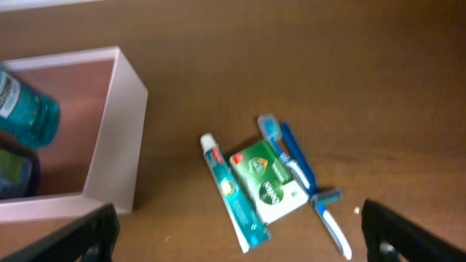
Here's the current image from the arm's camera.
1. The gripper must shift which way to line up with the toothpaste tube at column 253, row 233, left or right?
Right
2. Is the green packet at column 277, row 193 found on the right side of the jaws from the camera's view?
Yes
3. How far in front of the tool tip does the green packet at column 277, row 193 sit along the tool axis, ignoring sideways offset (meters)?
0.133 m
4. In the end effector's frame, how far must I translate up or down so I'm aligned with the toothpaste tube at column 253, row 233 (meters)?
Down: 0.139 m
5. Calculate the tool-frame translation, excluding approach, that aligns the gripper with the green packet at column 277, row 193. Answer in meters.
Right: 0.050 m, then down: 0.098 m
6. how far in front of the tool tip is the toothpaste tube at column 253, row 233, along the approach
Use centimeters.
11.6 cm
